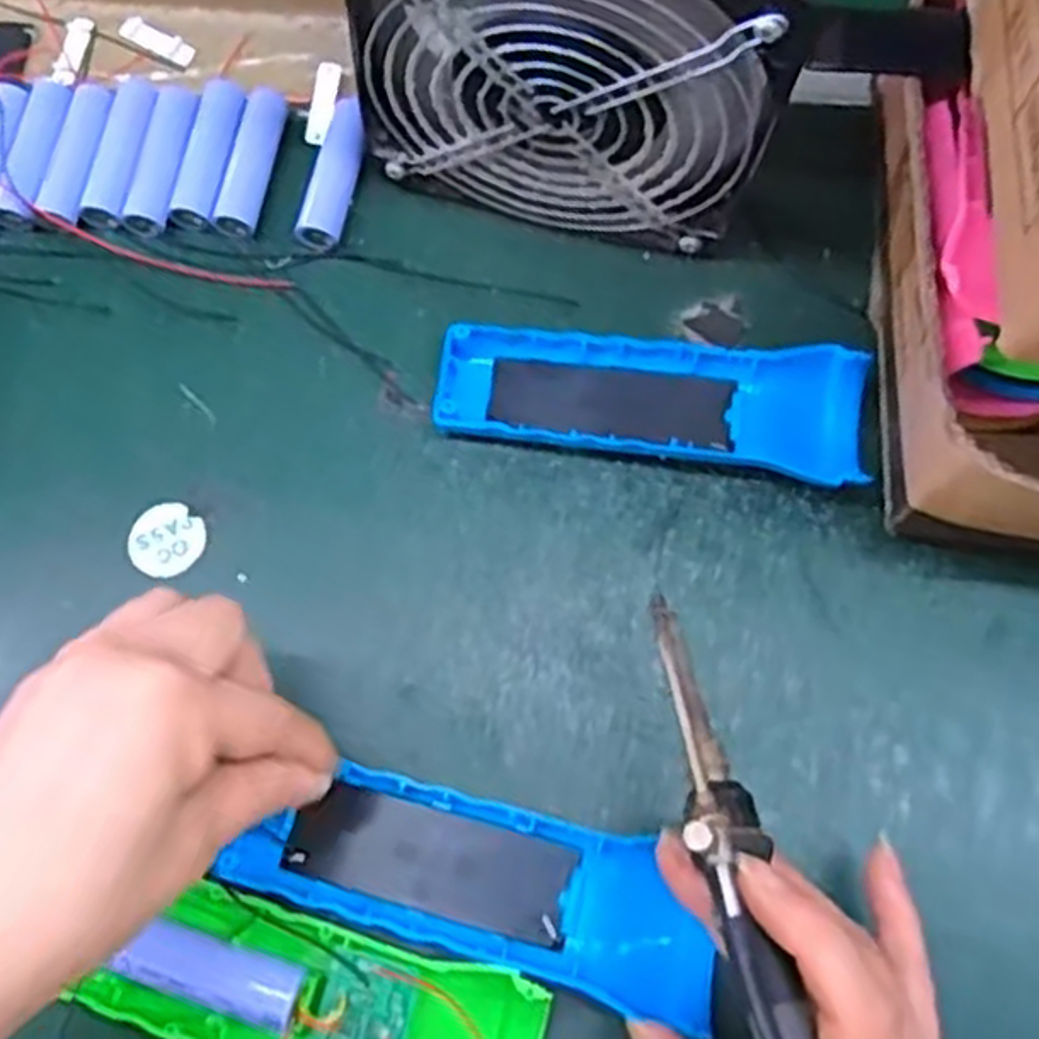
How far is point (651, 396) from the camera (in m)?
0.392
